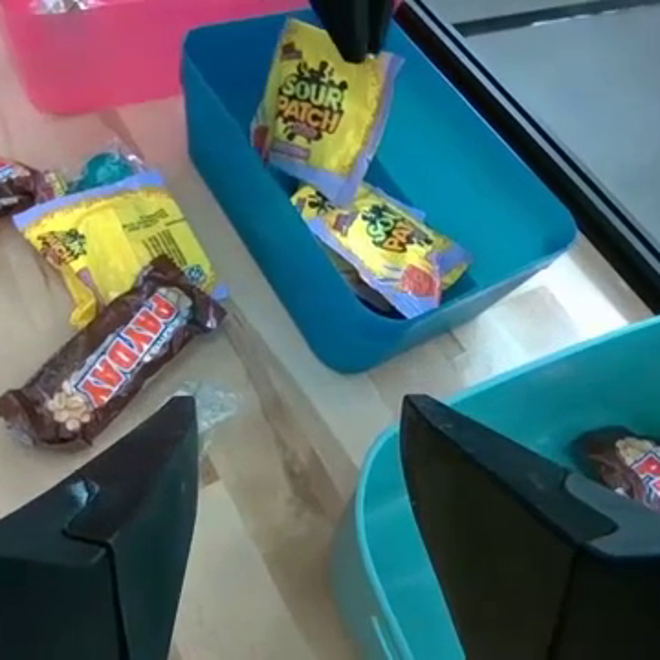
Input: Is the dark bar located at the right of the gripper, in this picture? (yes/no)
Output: Yes
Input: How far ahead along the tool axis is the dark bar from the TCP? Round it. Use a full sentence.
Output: Ignoring sideways offset, the dark bar is ahead of the fingertips along the gripper's axis by 12 cm.
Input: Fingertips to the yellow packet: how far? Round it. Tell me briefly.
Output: Distance from the fingertips to the yellow packet: 21 cm.
